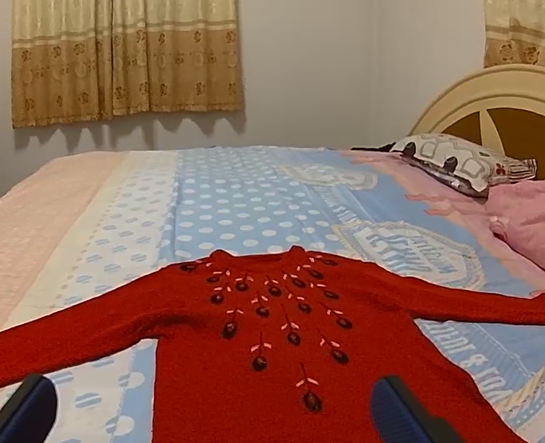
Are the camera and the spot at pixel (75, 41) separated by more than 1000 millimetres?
Yes.
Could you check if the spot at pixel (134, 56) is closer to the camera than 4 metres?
Yes.
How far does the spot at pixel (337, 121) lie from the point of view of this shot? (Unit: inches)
~100.0 inches.
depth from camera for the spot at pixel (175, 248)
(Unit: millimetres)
~691 millimetres.
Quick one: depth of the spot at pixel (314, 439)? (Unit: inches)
~11.9 inches.
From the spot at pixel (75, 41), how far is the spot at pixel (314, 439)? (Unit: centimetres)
~243.2 centimetres.
